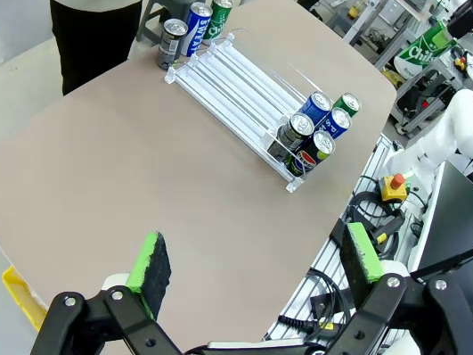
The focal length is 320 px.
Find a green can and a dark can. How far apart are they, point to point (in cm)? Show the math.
Green can: pixel (221, 6), depth ≈ 72.7 cm
Dark can: pixel (297, 129), depth ≈ 60.2 cm
Offset in the image plane ≈ 33.7 cm
Depth offset = 72.7 − 60.2 = 12.5 cm
Total distance = √(offset in the image plane² + depth offset²) = √(33.7² + 12.5²) = 35.9 cm
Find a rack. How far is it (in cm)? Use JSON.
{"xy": [252, 100], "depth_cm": 76.4}
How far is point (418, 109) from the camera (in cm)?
237.1
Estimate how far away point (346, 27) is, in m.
2.639
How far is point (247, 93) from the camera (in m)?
0.769
